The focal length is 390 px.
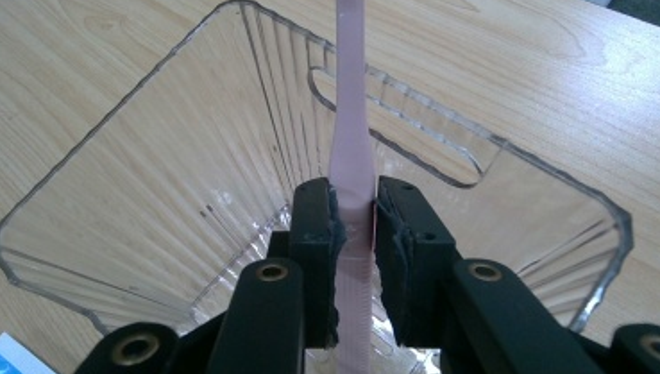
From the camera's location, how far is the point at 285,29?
0.335 ft

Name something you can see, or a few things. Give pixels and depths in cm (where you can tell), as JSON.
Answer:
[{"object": "clear plastic container", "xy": [83, 188]}, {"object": "pink toothbrush", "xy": [351, 153], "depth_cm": 9.2}]

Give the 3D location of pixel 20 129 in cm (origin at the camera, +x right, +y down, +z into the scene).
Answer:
(-19.8, -3.7, 24.1)

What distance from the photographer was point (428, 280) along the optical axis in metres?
0.075

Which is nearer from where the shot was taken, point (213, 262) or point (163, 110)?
point (163, 110)

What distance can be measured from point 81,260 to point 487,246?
115 mm

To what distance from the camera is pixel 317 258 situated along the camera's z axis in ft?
0.242

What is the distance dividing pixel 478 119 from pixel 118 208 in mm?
190

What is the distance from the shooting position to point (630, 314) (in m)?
0.172

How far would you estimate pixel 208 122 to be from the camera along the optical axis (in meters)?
0.124

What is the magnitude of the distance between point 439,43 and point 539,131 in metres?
0.084

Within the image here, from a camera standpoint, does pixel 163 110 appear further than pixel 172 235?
No

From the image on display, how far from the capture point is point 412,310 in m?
0.077

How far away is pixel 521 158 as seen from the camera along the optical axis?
3.10 inches

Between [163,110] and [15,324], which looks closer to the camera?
[163,110]

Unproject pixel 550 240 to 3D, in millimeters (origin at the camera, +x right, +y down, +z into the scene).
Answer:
(50, 12, 89)

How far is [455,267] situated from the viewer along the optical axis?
0.072 meters

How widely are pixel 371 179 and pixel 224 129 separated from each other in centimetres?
6.2
